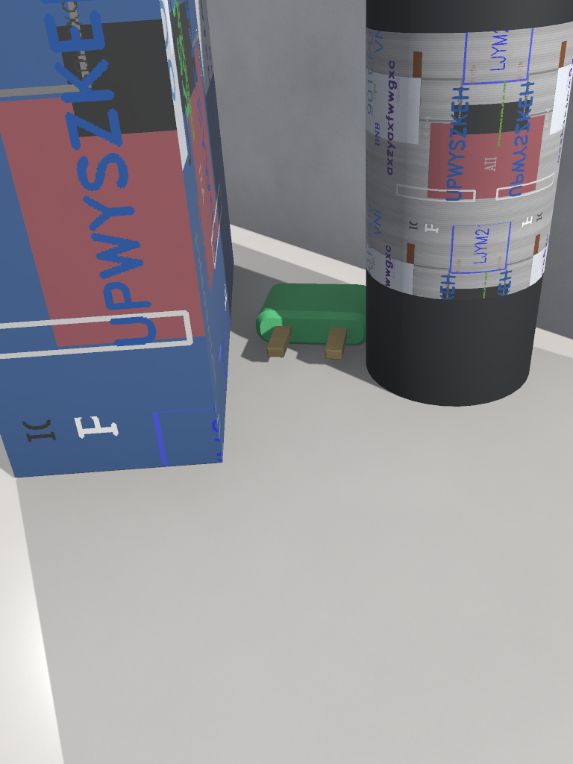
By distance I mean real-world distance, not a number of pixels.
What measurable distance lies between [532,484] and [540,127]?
10.1cm

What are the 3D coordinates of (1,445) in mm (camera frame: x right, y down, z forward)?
(-96, 21, 236)

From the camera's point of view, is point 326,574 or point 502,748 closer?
point 502,748

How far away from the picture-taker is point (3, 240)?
0.586 feet

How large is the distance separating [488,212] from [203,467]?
0.115 m

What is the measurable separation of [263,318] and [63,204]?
0.114 m

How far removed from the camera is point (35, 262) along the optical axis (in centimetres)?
18.2

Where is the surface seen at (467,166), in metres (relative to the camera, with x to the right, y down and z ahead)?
(0.051, -0.060, 0.196)

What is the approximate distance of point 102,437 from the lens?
0.696ft

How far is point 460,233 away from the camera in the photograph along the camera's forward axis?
0.207 meters

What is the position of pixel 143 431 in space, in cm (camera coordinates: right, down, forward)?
(-4.3, 1.5, 21.2)

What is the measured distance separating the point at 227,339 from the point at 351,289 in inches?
2.22

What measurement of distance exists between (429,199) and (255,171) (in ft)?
0.623

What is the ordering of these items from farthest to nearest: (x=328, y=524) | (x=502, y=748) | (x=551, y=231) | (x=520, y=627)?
(x=551, y=231) > (x=328, y=524) > (x=520, y=627) > (x=502, y=748)

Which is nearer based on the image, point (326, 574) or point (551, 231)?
point (326, 574)

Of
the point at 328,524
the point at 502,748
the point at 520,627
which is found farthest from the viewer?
the point at 328,524

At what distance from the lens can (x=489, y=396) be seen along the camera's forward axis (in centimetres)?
23.8

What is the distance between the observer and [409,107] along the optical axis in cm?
19.5

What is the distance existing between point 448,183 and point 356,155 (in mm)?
127

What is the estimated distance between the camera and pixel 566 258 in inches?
10.28

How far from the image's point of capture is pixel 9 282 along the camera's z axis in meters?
0.185

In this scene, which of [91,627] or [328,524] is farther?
[328,524]

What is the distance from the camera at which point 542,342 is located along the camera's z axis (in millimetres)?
272
